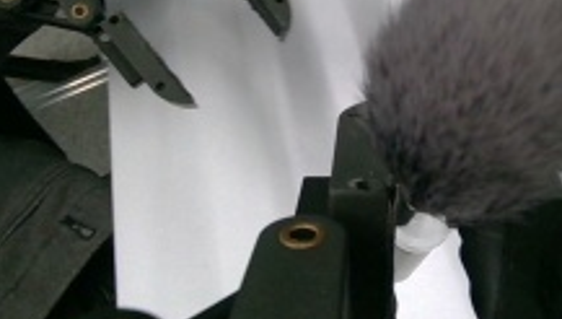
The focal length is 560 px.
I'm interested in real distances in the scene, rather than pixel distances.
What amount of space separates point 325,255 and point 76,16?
0.554 ft

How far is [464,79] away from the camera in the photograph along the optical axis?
61 mm

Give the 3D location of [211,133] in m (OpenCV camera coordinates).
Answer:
(-0.035, -0.014, 0.300)

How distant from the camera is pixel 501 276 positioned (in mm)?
76

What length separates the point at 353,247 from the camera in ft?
0.261

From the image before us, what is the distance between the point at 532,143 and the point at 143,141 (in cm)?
27.6

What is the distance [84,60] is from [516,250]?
1.392m

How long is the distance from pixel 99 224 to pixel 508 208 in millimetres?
316

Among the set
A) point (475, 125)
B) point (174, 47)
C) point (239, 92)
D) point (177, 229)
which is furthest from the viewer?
point (174, 47)

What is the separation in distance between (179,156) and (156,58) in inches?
3.92

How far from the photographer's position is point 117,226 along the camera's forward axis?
0.297 metres

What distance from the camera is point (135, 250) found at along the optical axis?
0.286 metres

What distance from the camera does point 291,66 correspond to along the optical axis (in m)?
0.298

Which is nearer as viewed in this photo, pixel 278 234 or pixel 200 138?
pixel 278 234

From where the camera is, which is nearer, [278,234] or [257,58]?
[278,234]

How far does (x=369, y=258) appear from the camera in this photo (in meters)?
0.079

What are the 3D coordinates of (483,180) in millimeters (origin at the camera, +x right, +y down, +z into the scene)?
(23, 2, 63)

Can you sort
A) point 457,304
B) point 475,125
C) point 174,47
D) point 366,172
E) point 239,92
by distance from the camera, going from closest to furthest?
point 475,125, point 366,172, point 457,304, point 239,92, point 174,47

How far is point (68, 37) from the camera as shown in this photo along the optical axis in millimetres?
1424

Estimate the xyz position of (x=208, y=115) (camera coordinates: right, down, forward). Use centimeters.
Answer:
(-3.7, -2.4, 30.7)

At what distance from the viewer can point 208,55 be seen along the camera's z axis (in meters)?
0.327

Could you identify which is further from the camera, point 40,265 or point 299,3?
point 40,265

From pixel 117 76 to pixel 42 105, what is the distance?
1091 mm
